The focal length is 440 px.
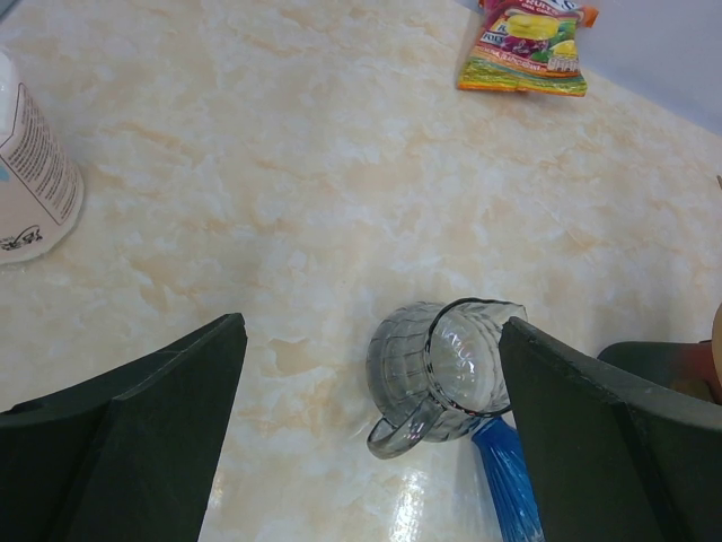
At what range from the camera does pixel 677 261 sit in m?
0.487

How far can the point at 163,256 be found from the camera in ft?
1.120

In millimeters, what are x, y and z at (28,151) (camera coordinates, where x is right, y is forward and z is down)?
(-198, 256, -70)

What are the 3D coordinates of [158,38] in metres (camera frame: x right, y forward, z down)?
(-0.192, 0.401, -0.214)

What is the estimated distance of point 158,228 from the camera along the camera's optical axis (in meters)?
0.347

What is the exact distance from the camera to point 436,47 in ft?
1.612

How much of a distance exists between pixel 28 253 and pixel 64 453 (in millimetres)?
307

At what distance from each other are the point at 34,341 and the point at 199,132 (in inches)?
8.09

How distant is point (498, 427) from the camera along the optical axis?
0.344 metres

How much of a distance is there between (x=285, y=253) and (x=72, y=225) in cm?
15.9

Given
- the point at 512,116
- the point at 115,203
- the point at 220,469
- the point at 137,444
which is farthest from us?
the point at 512,116

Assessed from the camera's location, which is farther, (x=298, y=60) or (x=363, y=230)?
(x=298, y=60)

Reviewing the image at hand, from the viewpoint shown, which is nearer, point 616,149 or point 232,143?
point 232,143

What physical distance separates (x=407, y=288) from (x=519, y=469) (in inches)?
6.51

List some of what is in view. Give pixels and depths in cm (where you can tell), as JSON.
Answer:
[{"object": "glass pitcher", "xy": [446, 367]}, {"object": "snack packet", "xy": [525, 45], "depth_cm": 45.6}, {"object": "white roll", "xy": [28, 169], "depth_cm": 26.0}]

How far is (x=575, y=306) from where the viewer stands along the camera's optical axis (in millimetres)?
431

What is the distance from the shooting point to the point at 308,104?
42.2cm

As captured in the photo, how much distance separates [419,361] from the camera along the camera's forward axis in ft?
0.927
